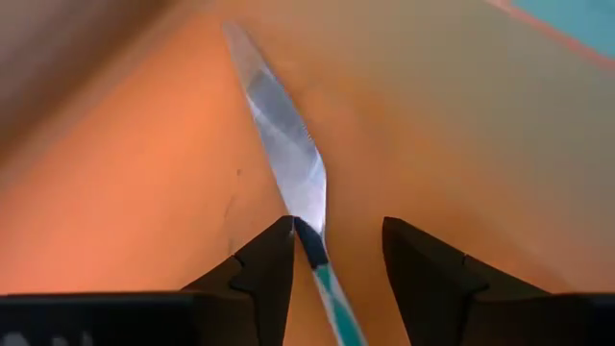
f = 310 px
Taking depth into account, the spot at pixel 274,267 and the spot at pixel 444,295 are four centimetres apart.
The estimated depth of the spot at pixel 418,243 from the camera is eight centimetres.
The actual distance between the spot at pixel 222,277 and the spot at pixel 418,248 is close to five centimetres.
Between the spot at pixel 512,285 and the spot at pixel 272,235, the one that lies farther from the camera is the spot at pixel 272,235.
From where the picture was taken, the spot at pixel 444,295 is about seven centimetres away.
